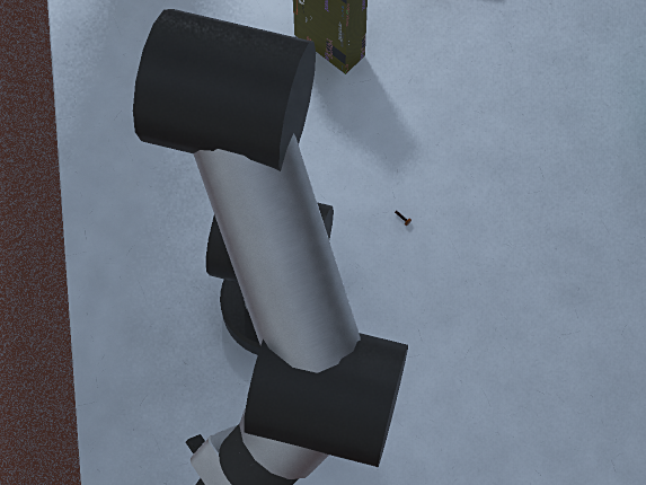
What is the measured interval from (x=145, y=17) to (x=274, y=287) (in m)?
0.77

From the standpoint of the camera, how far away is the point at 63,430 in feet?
6.82

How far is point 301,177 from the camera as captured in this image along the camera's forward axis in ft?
2.89

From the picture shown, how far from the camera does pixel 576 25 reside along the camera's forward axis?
1554 mm

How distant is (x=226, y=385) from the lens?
135.9cm

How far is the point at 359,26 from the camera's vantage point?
1.46 metres

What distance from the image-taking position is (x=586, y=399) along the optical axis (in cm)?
134.8

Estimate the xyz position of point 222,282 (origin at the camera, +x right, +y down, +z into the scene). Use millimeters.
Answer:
(-113, 45, 1377)

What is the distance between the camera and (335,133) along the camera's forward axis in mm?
1491

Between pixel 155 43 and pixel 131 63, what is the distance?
71.0 centimetres

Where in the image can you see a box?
(329,2)

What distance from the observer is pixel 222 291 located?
4.492 ft

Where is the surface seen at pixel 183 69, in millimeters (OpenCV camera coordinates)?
(-95, -118, 834)
